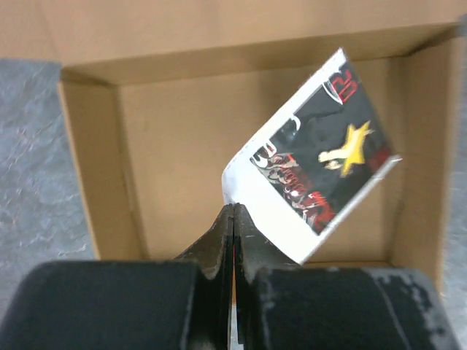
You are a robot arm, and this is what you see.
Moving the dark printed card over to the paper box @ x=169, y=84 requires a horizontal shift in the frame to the left.
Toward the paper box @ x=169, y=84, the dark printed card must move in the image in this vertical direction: up.
